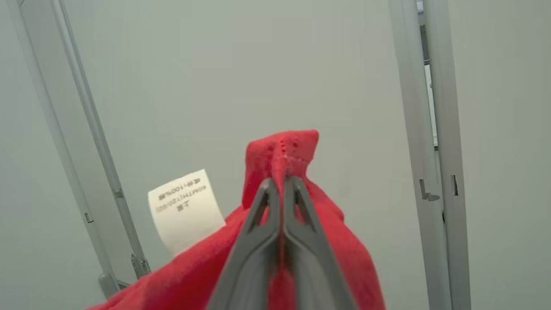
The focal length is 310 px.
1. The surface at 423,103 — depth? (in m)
0.469 m.
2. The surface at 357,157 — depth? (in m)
0.542 m.
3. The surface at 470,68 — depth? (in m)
0.428 m.
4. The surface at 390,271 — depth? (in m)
0.570 m.
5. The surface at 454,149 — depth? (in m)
0.467 m.
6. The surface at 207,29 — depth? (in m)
0.649 m.
